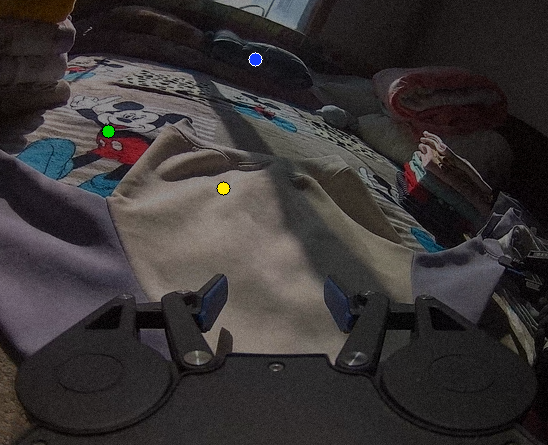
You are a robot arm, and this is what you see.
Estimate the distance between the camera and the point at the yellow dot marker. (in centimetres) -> 28.1
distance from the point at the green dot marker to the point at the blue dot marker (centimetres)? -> 105.4
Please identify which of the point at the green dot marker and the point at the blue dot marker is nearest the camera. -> point at the green dot marker
